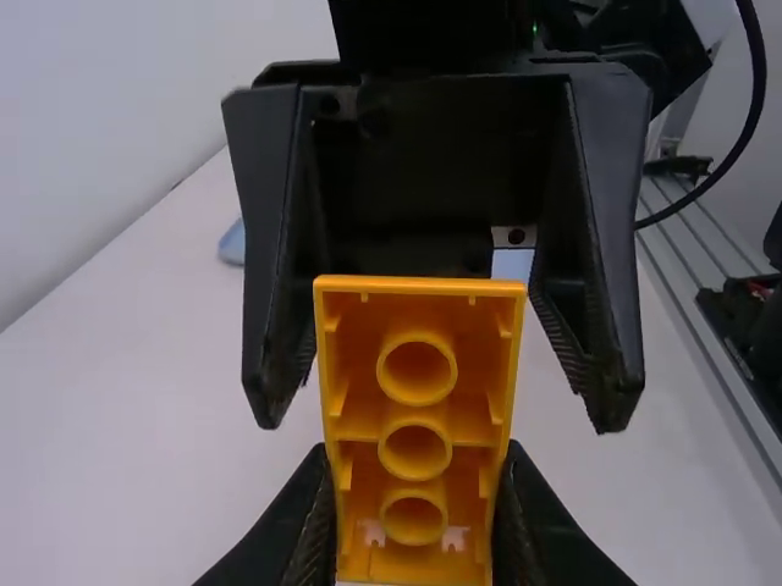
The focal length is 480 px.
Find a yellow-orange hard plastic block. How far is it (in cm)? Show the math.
Pixel: (419, 353)
Edges: (325, 429), (509, 433)
Span in pixels = sqrt((509 - 325)^2 + (433 - 429)^2) = 184 px
True span: about 3.1 cm
Depth = focal length * true span / span in pixels = 480 * 3.1 / 184 = 8.1 cm
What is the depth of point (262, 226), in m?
0.095
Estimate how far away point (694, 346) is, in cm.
47.5
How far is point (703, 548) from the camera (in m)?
0.321
